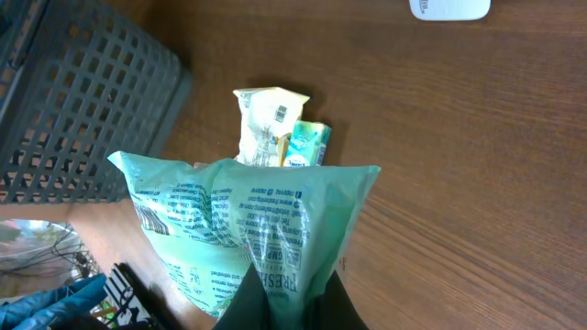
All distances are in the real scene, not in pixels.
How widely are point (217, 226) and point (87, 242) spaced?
0.850 meters

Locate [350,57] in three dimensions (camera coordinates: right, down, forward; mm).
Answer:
(90, -161, 448)

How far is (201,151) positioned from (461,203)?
18.00 inches

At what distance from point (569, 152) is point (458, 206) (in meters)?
0.111

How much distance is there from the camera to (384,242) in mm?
362

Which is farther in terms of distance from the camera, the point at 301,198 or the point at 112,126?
the point at 112,126

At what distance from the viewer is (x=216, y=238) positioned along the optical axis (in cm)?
9.9

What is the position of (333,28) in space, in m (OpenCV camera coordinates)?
(0.069, -0.218, 0.478)

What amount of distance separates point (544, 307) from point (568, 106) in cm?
19.6

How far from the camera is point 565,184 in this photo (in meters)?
0.282

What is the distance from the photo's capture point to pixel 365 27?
0.446 metres

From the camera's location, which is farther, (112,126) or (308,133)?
(112,126)

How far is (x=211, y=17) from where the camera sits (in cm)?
67.8

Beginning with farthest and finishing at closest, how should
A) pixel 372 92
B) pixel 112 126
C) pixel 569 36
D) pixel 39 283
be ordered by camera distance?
pixel 39 283
pixel 112 126
pixel 372 92
pixel 569 36

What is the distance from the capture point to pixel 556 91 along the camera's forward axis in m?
0.303

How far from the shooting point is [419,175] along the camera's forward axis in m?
0.357

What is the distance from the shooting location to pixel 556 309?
0.267 m

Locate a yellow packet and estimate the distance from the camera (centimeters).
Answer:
[266, 115], 46.0 centimeters
